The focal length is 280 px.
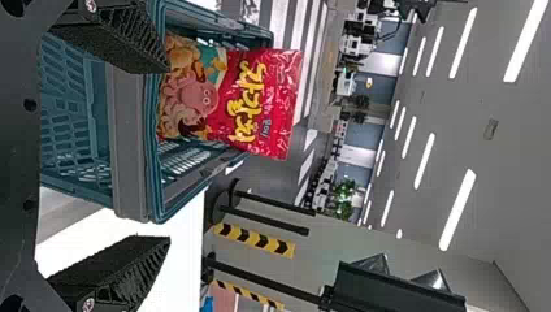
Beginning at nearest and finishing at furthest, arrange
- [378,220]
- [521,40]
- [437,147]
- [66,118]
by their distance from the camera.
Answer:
[66,118], [521,40], [437,147], [378,220]

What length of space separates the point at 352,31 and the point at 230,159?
9102mm

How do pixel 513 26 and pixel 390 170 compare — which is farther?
pixel 390 170

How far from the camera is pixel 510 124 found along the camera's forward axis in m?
3.076

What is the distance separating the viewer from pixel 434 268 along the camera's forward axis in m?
2.578

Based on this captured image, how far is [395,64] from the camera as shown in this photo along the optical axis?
1306.9 cm

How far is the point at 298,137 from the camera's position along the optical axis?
19.175 feet

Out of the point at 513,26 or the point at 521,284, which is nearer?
the point at 521,284

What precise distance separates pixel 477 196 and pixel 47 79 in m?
4.179

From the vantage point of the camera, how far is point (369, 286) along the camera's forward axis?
1.667 m

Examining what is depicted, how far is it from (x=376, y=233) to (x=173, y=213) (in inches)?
122.57

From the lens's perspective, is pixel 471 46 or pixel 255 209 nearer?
pixel 255 209

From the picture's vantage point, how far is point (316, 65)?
5.977 metres

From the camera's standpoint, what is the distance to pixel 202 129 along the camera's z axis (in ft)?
1.394

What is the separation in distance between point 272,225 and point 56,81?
238.0cm

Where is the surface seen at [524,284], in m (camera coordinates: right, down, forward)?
(2.071, 1.079, 2.332)

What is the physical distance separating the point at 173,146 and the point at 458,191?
4.544 m

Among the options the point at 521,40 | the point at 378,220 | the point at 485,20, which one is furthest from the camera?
the point at 378,220

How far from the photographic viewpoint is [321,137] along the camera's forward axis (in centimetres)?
1024.9

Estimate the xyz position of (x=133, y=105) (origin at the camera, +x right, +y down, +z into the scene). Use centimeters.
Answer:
(-11.4, -3.9, 22.4)

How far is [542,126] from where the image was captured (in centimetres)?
256.4

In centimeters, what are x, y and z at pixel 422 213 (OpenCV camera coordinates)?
(278.6, 112.1, 530.3)

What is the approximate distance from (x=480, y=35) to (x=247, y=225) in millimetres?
4818
